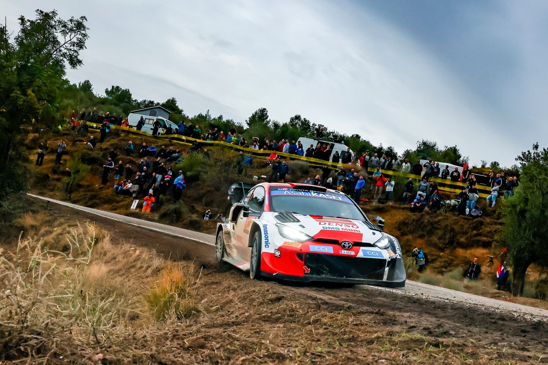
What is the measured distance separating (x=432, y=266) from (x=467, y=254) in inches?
106

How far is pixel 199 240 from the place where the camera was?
62.8 ft

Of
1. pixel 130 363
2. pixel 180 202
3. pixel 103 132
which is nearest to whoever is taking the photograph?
pixel 130 363

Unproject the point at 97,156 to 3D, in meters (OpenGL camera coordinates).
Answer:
(-12.55, 1.83, -40.84)

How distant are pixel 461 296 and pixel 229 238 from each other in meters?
5.21

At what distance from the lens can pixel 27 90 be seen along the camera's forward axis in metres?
18.6

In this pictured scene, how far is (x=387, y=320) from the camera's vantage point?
6.35 m

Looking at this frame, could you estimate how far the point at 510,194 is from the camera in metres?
25.7

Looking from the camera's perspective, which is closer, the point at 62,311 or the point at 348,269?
the point at 62,311

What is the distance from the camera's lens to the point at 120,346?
5.09 meters

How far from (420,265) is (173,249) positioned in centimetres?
1166

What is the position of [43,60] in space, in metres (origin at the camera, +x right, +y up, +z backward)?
(-7.90, 4.19, -19.70)

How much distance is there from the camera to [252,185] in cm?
1342

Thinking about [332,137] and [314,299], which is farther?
[332,137]

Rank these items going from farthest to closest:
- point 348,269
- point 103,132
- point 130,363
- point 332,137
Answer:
point 332,137
point 103,132
point 348,269
point 130,363

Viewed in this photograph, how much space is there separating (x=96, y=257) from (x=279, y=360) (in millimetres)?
9325

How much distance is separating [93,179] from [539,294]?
2760 cm

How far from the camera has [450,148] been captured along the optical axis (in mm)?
60719

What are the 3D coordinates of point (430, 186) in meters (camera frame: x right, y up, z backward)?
(7.91, -0.20, -29.06)

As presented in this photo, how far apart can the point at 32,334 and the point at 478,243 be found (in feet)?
84.8

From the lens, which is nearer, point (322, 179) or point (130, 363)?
point (130, 363)

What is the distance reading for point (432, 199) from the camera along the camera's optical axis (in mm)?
29203

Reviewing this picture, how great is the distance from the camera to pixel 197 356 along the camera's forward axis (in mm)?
4980
